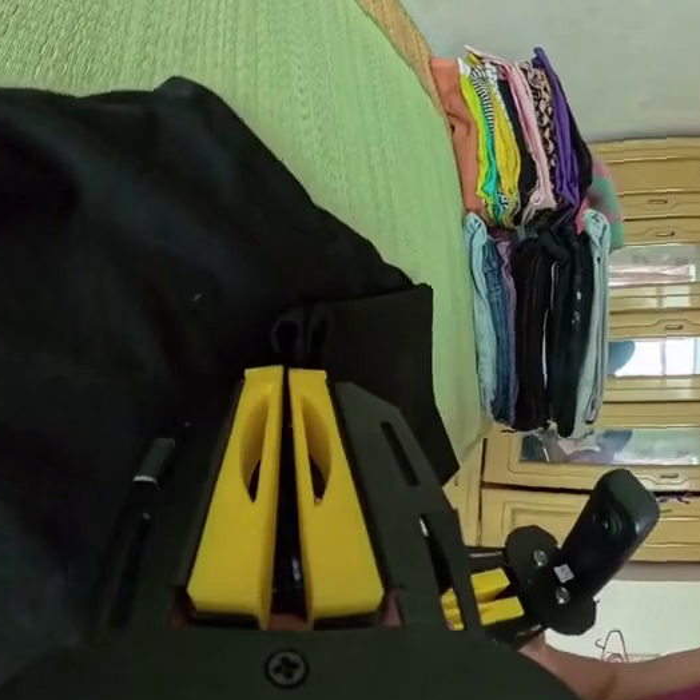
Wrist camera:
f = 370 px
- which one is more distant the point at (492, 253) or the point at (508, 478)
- the point at (508, 478)
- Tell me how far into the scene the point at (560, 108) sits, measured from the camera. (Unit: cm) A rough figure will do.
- approximately 108 centimetres
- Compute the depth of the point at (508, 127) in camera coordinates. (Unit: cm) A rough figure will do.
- approximately 116 centimetres
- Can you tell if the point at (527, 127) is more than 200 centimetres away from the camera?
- no
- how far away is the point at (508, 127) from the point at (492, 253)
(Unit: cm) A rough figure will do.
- approximately 48 centimetres
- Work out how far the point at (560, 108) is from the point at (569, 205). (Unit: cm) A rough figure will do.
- approximately 35 centimetres
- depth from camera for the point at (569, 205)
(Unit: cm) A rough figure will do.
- approximately 115 centimetres
